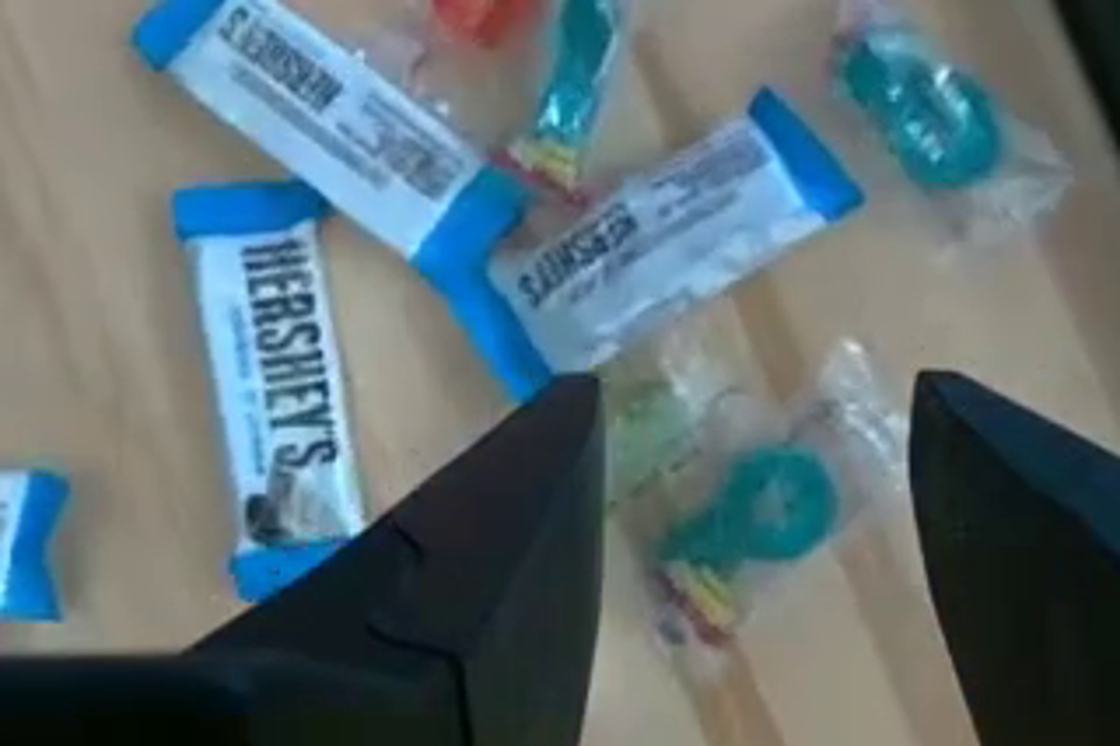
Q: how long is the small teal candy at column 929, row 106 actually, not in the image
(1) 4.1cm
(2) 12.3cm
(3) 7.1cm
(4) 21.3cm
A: 1
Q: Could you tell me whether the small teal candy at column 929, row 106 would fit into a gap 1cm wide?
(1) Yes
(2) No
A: 2
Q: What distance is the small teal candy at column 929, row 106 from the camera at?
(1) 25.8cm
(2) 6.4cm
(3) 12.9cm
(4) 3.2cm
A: 1
